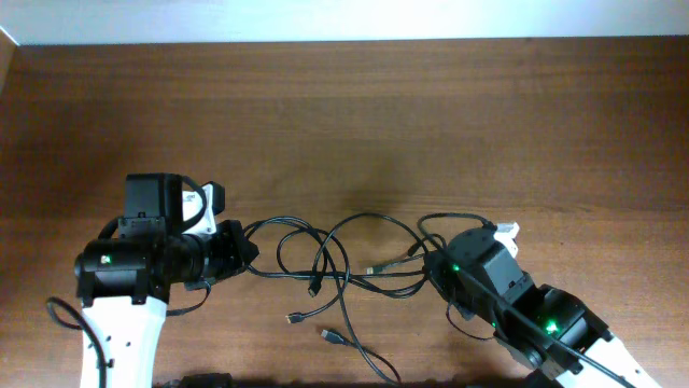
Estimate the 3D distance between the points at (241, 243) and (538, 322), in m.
0.397
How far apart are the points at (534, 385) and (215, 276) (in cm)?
46.6
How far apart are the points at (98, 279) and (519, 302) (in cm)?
43.1
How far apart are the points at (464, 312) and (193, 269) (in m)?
0.362
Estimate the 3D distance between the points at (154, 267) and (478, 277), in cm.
33.8
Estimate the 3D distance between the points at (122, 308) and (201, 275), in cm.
15.6
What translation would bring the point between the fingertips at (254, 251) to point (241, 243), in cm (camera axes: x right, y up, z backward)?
-1.2, 1.6, 3.3
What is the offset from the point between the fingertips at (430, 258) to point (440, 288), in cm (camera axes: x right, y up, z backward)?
-0.2, -2.8, 9.7
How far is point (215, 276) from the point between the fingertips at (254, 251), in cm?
10.3
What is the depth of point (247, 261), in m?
0.618
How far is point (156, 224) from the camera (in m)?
0.525
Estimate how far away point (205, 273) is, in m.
0.600
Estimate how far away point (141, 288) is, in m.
0.452
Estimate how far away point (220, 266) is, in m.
0.619
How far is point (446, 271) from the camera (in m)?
0.649
